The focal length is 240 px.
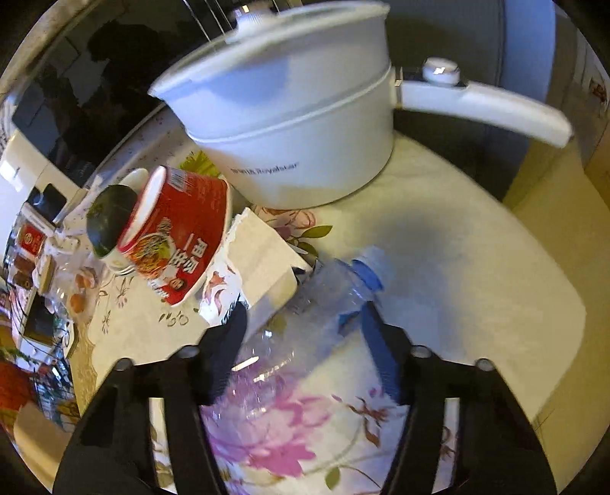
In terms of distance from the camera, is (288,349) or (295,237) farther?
(295,237)

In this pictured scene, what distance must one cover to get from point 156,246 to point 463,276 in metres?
0.26

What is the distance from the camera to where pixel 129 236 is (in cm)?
15.2

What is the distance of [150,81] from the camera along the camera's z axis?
0.22m

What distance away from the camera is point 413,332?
16.6 centimetres

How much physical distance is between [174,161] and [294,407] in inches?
17.12

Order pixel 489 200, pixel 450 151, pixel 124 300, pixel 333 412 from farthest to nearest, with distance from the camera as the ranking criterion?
1. pixel 450 151
2. pixel 124 300
3. pixel 489 200
4. pixel 333 412

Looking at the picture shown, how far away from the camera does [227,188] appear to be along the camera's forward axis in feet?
0.77

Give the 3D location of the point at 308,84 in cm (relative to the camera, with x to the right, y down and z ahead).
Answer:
(0.2, -10.3, 12.1)

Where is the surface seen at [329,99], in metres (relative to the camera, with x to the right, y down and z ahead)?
(0.017, -0.101, 0.135)

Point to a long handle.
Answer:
(486, 104)

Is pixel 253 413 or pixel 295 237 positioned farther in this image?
pixel 295 237

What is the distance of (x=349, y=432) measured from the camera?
0.14 m

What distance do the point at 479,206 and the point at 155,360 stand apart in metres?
0.41

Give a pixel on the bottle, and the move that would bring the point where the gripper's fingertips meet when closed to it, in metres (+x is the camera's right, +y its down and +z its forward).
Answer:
[305, 324], offset (-0.001, 0.029, 0.067)

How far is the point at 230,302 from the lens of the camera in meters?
0.18

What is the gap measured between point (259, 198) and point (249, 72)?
0.14 m

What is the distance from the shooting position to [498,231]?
17.2 centimetres

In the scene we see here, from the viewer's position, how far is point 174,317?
239 millimetres
